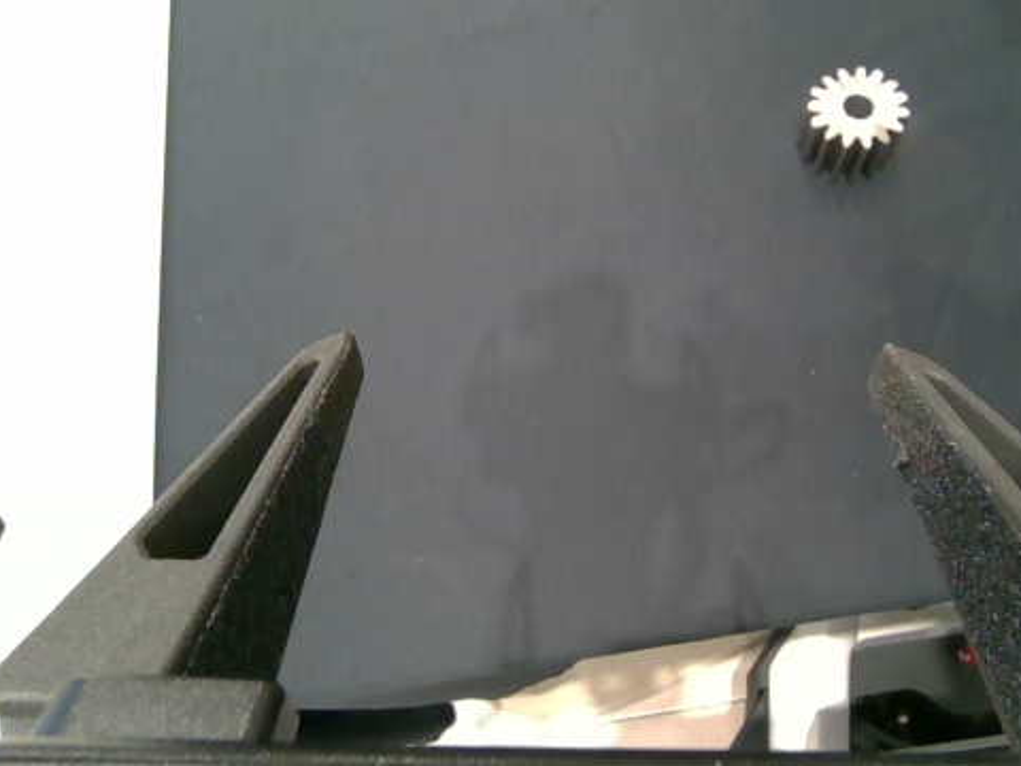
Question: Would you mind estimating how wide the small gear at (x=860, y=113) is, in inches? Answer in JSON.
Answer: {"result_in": 1.8}

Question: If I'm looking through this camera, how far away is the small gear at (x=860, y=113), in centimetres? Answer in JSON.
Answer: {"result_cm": 36.5}

